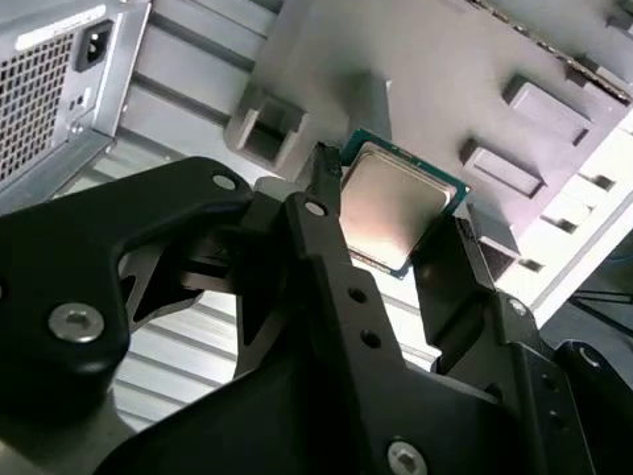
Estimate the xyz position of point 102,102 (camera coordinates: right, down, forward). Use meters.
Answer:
(-0.134, -0.085, 0.335)

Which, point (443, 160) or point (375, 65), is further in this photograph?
point (443, 160)

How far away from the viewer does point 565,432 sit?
0.08 metres

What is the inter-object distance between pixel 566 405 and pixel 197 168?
0.08 metres

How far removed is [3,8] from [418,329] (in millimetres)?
353

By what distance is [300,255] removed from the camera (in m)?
0.10

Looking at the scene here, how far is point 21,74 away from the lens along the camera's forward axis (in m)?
0.23

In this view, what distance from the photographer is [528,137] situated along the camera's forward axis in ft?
1.08

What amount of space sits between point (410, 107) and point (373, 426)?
0.942 feet

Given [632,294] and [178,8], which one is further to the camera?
[632,294]

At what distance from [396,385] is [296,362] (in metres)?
0.02

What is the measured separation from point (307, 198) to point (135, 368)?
41.3cm

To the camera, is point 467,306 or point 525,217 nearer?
point 467,306

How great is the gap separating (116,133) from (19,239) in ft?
1.00

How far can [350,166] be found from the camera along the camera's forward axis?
0.475ft

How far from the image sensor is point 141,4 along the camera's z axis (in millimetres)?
297

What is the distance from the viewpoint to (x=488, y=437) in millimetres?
80

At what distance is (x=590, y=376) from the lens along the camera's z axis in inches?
4.14

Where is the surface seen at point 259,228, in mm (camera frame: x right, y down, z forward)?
(-12, -2, 108)

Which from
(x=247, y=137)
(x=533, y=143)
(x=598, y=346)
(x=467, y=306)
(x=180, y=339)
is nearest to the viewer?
(x=467, y=306)

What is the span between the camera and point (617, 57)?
11.82 inches

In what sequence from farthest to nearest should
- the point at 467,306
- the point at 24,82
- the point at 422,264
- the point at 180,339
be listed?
the point at 180,339, the point at 24,82, the point at 422,264, the point at 467,306

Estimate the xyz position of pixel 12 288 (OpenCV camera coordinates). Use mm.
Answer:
(-38, 6, 67)
